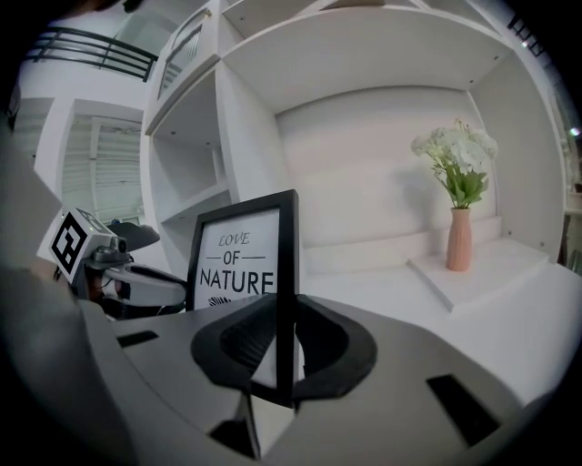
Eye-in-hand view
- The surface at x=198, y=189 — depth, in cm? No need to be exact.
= 38
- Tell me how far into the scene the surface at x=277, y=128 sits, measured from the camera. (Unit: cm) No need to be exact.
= 36
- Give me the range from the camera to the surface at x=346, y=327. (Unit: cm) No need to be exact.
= 6
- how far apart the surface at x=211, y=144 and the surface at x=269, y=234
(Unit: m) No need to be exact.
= 0.48
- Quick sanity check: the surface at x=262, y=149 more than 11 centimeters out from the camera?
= Yes.
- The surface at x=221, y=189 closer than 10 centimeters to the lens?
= No.
